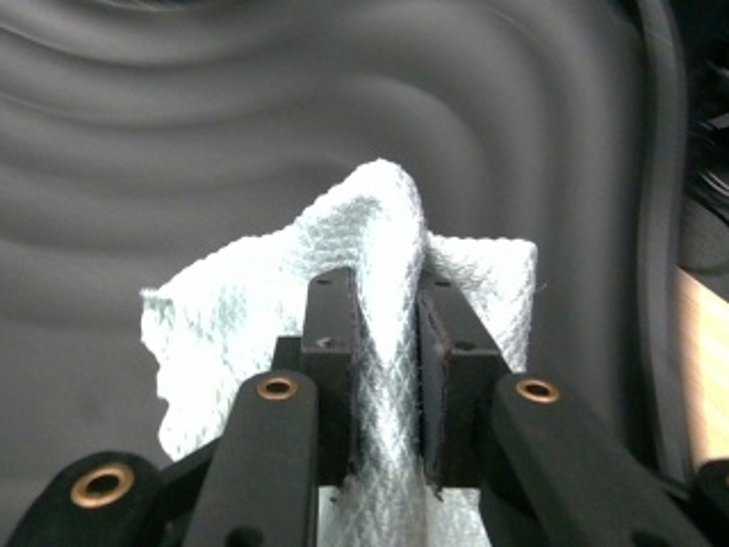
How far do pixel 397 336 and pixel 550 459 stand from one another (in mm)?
39

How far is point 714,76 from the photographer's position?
133.3 cm

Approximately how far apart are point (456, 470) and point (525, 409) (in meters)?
0.019

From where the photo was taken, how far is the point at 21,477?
0.247 meters

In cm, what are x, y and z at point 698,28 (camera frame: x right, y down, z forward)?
(64.9, -47.8, 100.8)

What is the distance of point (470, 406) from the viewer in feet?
0.259

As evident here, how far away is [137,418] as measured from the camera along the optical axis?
0.888ft

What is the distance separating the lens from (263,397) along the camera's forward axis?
69 mm

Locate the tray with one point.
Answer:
(76,160)

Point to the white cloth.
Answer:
(247, 331)

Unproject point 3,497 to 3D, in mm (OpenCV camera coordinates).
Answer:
(-185, 115, 239)

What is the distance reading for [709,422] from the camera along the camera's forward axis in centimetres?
29.0

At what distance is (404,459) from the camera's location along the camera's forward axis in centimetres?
8.6

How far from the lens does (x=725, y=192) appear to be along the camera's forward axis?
148.3 centimetres
